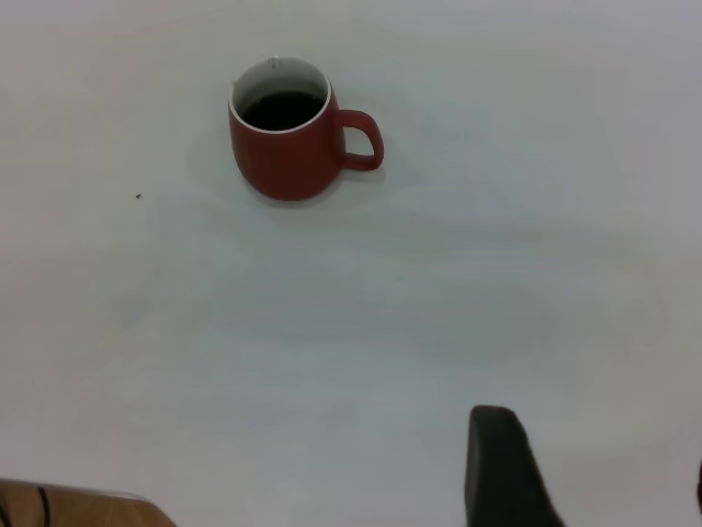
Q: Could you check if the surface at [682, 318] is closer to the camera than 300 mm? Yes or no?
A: No
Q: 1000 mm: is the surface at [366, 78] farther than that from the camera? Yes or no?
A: No
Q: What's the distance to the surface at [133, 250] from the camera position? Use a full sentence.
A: The depth of the surface at [133, 250] is 554 mm.
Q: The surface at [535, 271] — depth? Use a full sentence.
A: Along the camera's viewing axis, the surface at [535, 271] is 540 mm out.
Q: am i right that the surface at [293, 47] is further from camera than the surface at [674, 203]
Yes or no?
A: Yes
